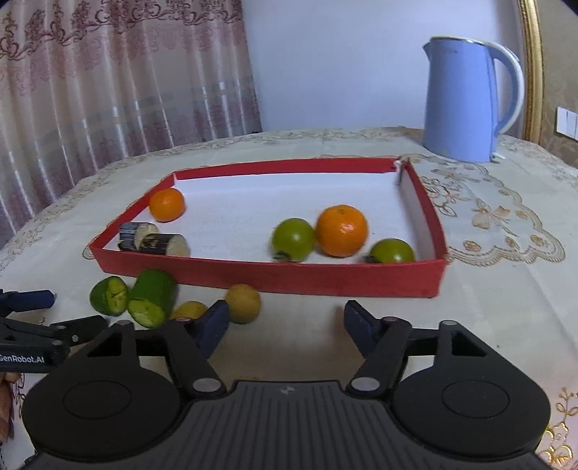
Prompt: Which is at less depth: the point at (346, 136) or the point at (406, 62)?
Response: The point at (346, 136)

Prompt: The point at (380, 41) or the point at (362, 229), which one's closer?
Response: The point at (362, 229)

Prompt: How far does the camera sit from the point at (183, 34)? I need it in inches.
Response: 32.7 in

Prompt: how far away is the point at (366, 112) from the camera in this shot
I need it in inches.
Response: 39.5 in

